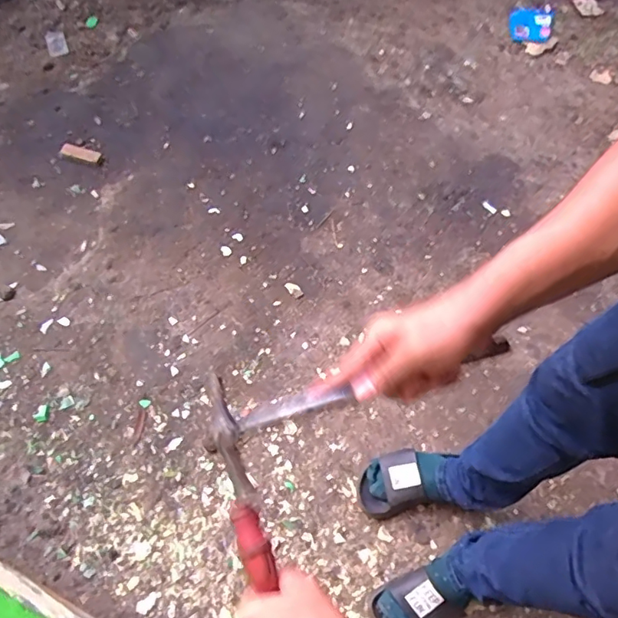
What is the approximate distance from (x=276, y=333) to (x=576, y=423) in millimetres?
680

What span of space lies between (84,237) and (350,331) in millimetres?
699

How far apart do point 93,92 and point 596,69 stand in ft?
4.811

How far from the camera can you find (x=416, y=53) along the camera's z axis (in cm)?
162.6

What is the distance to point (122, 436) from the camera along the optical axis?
1043 millimetres

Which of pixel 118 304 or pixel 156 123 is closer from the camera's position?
pixel 118 304

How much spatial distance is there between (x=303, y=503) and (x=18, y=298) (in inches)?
31.68

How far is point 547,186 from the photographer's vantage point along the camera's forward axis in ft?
4.689

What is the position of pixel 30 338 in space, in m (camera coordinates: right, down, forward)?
(-0.635, 0.067, 1.128)

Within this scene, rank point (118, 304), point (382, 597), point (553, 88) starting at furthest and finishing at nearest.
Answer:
point (553, 88) > point (118, 304) > point (382, 597)

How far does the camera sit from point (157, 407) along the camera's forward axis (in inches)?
42.48

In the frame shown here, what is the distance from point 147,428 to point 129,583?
0.972 feet

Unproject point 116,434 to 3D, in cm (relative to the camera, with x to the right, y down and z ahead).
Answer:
(-40.5, 26.4, 104.6)

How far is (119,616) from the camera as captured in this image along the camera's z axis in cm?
89.6

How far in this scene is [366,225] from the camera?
135.3cm

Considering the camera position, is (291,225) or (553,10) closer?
(291,225)

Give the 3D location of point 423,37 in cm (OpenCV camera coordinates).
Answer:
(34.7, -83.0, 166.4)

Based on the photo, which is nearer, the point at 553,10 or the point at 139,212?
the point at 139,212

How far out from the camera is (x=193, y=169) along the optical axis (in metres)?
1.413

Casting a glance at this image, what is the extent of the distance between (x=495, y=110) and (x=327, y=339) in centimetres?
86.1

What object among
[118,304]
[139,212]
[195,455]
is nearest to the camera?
[195,455]

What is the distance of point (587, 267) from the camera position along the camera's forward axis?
400 millimetres

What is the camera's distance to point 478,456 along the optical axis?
0.911 m
